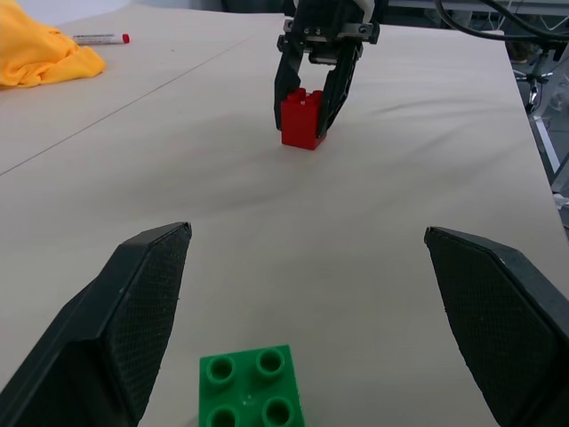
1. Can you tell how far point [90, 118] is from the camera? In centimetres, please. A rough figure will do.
I'd say 38 cm.
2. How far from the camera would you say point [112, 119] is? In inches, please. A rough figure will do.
Looks like 15 in.
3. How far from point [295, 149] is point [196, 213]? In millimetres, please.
I get 110 mm.
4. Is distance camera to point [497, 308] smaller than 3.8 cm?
Nope.
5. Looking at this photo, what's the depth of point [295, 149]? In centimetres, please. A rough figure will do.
30 cm, roughly.
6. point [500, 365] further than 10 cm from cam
Nope.
